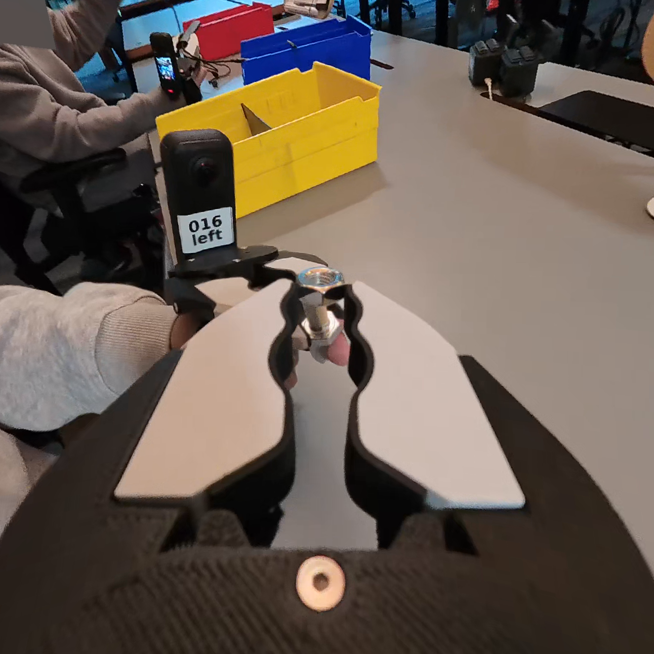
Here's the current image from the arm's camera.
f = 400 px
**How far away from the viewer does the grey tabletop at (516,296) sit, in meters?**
About 0.369 meters

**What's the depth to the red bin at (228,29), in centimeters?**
About 125.1 centimeters

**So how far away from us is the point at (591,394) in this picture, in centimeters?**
About 29.5 centimeters

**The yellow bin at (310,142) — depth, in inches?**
About 20.1 inches

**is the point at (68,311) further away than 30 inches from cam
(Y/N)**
N

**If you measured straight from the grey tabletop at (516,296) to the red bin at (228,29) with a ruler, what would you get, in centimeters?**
About 138.5 centimeters

